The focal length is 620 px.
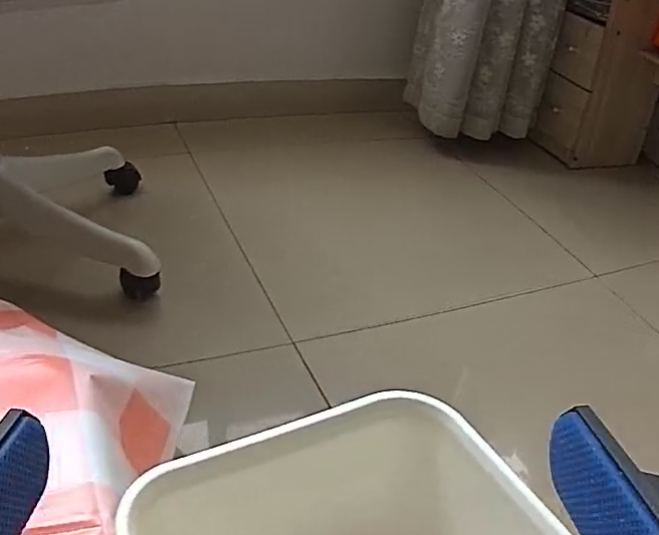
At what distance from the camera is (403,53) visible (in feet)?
5.007

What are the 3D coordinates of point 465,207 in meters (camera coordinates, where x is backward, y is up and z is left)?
(-1.213, 0.119, -0.272)

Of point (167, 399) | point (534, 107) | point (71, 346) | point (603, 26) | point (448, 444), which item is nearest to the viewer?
point (448, 444)

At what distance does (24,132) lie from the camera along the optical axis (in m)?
1.232

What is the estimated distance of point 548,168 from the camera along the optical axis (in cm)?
145.1

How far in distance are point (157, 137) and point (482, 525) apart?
1140mm

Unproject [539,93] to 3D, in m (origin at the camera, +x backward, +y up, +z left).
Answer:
(-1.406, 0.417, -0.515)

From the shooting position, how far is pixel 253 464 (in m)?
0.359

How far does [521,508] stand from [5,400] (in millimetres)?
326

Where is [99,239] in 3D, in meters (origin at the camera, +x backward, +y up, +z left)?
(-0.791, 0.037, 0.307)

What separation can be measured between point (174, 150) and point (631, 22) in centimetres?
110.5

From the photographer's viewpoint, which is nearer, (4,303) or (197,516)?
(197,516)

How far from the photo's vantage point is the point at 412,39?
1515mm

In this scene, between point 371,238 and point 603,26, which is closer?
point 371,238

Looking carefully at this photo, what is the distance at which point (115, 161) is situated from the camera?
103.5 centimetres

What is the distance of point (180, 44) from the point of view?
1292 millimetres

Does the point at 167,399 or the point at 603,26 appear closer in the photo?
the point at 167,399

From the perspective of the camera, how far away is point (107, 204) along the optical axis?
105.0cm

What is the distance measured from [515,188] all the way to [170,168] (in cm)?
73.9

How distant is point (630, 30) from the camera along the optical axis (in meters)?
1.287

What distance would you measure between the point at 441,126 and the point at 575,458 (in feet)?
4.403

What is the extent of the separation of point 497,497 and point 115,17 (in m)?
1.212

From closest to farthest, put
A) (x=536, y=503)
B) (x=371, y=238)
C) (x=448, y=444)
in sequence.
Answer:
1. (x=536, y=503)
2. (x=448, y=444)
3. (x=371, y=238)
